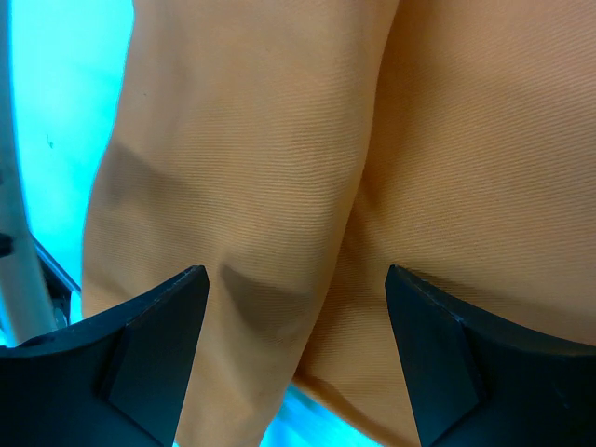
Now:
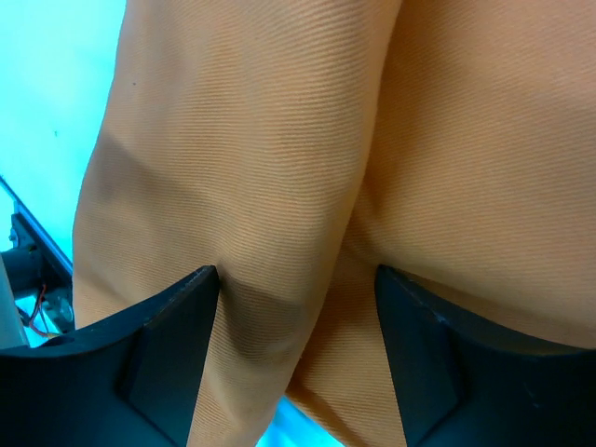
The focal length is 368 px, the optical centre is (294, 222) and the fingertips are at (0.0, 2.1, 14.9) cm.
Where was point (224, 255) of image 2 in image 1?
[229, 249]
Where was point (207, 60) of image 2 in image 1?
[218, 71]
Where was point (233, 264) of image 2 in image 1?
[239, 256]
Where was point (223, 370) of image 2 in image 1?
[234, 356]
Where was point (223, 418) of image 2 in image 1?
[235, 403]
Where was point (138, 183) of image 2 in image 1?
[146, 187]
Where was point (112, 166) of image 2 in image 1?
[121, 171]
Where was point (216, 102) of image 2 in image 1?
[226, 108]
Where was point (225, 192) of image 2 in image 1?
[234, 190]
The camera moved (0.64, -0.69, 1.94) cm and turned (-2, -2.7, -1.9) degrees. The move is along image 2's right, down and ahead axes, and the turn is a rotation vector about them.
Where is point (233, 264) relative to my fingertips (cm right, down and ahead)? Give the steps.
Same point in image 1: (239, 256)
Lens distortion: small
Corrected for the turn = (239, 256) rotated by (2, 2.7, 1.9) degrees = (256, 241)
Disparity in x = 256 - 233 = 23 px
Pixels from centre = 256 - 294 = -38 px
Depth = (focal length * move right - pixels from centre * move ahead) / disparity = (368 * 0.64 - (-38) * 1.94) / 23 = (235.52 - (-73.72)) / 23 = 309.24 / 23 = 13.4 cm
Right of the camera = (x - centre x) * depth / focal length = (233 - 294) * 13.4 / 368 = -2.2 cm
Down from the camera = (y - centre y) * depth / focal length = (264 - 222) * 13.4 / 368 = 1.5 cm
From the fingertips = (right, down, depth) - fingertips = (-2.2, 1.5, 13.4) - (0.0, 2.1, 14.9) = (-2.2, -0.6, -1.5) cm
Would the fingertips close on that exact spot? maybe
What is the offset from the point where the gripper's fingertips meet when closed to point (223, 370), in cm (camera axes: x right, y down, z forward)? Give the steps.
Same point in image 1: (234, 356)
Lens distortion: small
Corrected for the turn = (234, 356) rotated by (2, 2.7, 1.9) degrees = (248, 339)
Disparity in y = 339 - 370 = -31 px
Pixels from centre = 339 - 222 = 117 px
Depth = (focal length * move down - pixels from centre * move ahead) / disparity = (368 * (-0.69) - 117 * 1.94) / (-31) = (-253.92 - 226.98) / (-31) = -480.9 / (-31) = 15.5 cm
Right of the camera = (x - centre x) * depth / focal length = (223 - 294) * 15.5 / 368 = -3.0 cm
Down from the camera = (y - centre y) * depth / focal length = (370 - 222) * 15.5 / 368 = 6.2 cm
From the fingertips = (right, down, depth) - fingertips = (-3.0, 6.2, 15.5) - (0.0, 2.1, 14.9) = (-3.0, 4.1, 0.6) cm
Would the fingertips close on that exact spot? no
